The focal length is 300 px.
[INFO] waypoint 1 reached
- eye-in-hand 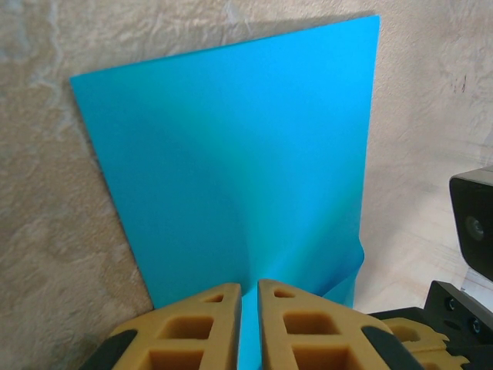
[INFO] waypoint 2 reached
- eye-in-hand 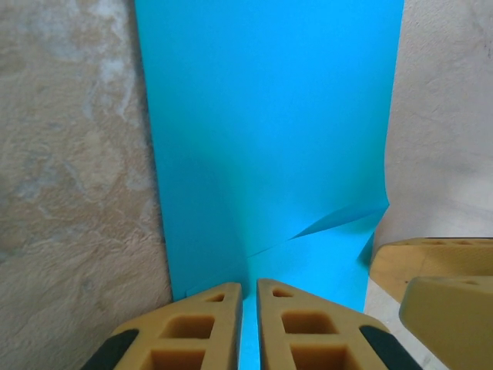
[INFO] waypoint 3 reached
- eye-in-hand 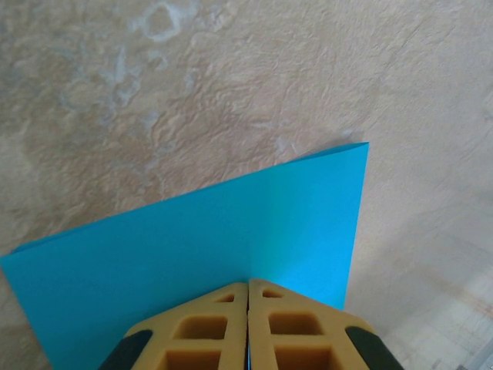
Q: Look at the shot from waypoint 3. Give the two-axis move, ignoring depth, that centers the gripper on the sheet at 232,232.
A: left: 0 inches, then up: 1 inch
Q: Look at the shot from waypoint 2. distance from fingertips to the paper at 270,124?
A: approx. 2 inches
